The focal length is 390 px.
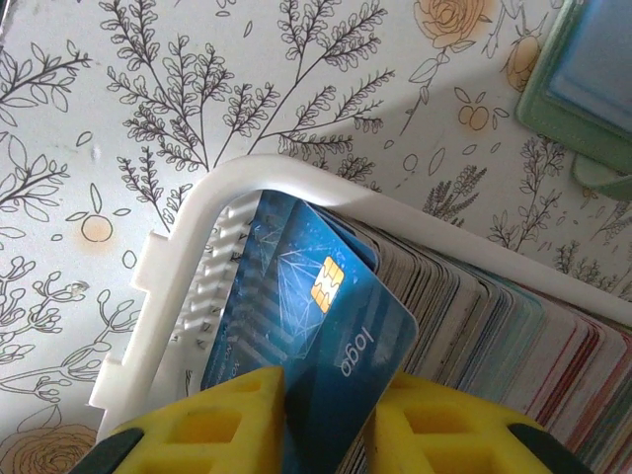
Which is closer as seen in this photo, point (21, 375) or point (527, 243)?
point (21, 375)

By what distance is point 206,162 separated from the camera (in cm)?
12.4

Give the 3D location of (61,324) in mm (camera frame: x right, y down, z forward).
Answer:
(-86, 29, 128)

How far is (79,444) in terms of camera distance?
0.473 ft

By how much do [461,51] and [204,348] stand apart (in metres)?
0.143

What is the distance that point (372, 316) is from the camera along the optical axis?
0.236 feet

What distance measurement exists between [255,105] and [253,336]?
7.2 centimetres

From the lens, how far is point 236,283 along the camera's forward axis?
5.26 inches

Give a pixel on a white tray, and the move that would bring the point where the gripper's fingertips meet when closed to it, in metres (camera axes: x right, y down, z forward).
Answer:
[188,247], offset (-0.032, -0.033, -0.003)

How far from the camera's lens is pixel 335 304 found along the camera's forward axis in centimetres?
8.1

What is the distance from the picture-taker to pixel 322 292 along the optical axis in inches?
3.37

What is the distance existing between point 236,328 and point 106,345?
1.96 inches

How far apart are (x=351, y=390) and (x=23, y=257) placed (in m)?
0.109

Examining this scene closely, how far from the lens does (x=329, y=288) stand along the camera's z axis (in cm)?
8.4

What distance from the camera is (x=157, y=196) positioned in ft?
0.404

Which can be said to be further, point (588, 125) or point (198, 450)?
point (588, 125)

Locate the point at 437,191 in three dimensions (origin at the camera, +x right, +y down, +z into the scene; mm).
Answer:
(47, -18, 153)

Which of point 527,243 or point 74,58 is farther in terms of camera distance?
point 527,243
